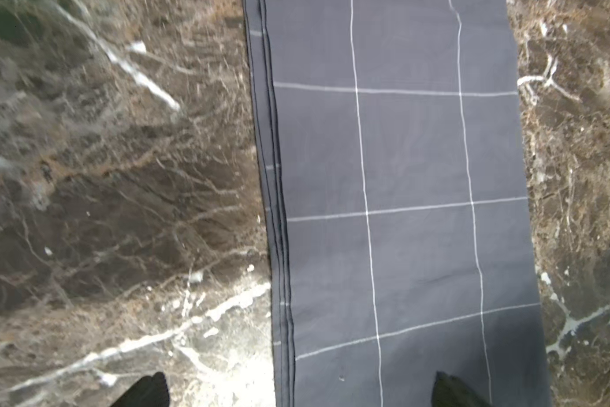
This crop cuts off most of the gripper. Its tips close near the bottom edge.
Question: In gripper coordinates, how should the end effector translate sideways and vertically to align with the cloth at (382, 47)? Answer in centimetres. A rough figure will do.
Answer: You'd move 6 centimetres to the right and 10 centimetres up.

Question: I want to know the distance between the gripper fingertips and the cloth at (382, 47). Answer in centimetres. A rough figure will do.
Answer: 23 centimetres from the fingertips.

